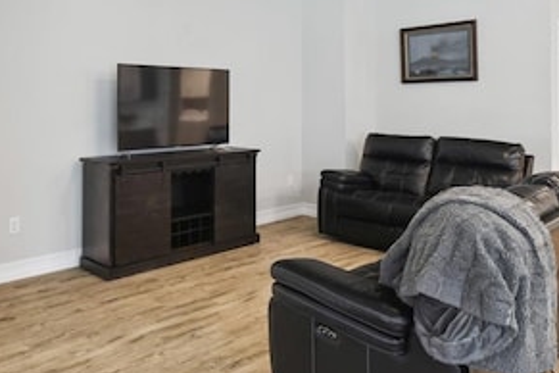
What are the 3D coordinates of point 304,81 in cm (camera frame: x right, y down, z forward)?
(26, -118, 633)

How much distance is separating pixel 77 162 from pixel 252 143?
1975 millimetres

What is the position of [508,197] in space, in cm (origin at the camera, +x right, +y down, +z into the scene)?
(83, 2, 223)

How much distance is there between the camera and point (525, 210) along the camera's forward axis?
2.19 metres

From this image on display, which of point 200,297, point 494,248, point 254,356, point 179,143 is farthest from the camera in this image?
point 179,143

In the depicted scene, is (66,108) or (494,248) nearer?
(494,248)

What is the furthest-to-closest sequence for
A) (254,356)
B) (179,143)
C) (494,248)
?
(179,143) → (254,356) → (494,248)

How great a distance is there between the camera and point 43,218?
4.28m

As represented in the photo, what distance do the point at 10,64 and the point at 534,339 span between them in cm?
363

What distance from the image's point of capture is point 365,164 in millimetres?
5801

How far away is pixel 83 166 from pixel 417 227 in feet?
10.1

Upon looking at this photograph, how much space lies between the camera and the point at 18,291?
396cm

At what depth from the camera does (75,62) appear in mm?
4321

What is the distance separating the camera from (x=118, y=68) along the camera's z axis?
170 inches

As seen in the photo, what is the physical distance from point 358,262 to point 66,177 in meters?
2.44

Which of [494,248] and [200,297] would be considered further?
[200,297]

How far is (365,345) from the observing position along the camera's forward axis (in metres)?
2.27

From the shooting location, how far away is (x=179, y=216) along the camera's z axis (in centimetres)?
485

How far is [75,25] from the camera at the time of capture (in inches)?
168

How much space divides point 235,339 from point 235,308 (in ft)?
1.50

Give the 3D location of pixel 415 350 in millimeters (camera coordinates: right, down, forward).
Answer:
(464, 556, 2166)

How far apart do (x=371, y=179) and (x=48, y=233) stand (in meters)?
2.91

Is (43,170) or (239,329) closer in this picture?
(239,329)
